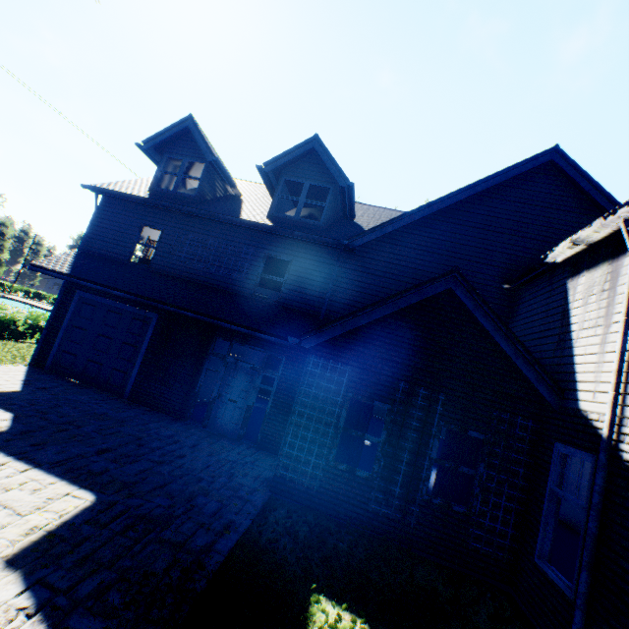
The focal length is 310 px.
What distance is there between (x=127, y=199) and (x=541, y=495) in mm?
14744

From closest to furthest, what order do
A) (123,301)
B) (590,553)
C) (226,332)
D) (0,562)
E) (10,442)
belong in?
(0,562) < (590,553) < (10,442) < (226,332) < (123,301)

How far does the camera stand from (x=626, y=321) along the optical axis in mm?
4828

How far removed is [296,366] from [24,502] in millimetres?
6573

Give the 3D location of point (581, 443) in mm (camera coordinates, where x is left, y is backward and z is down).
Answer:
(-4408, -5195, 2135)

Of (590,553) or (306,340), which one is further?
(306,340)

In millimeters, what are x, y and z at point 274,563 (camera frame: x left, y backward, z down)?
(590, -4660, 3692)

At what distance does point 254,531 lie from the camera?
17.0ft

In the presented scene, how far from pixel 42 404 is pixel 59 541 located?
5.43 meters

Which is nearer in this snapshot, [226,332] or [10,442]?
[10,442]

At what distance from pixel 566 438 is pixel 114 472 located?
820cm

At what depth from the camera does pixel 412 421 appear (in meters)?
6.80

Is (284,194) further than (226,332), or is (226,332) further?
(284,194)

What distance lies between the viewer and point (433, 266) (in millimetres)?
9875

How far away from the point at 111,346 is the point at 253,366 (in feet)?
17.2

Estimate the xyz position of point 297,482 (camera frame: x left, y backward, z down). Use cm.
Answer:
(38, -689, 367)

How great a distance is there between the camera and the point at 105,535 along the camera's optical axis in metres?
4.29

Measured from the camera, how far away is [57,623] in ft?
10.2

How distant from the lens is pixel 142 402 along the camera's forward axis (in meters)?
10.4

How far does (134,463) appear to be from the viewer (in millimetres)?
6371

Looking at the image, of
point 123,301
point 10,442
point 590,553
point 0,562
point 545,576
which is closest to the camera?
point 0,562

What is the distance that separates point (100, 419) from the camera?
8.16m

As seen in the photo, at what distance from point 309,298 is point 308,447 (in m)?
4.77
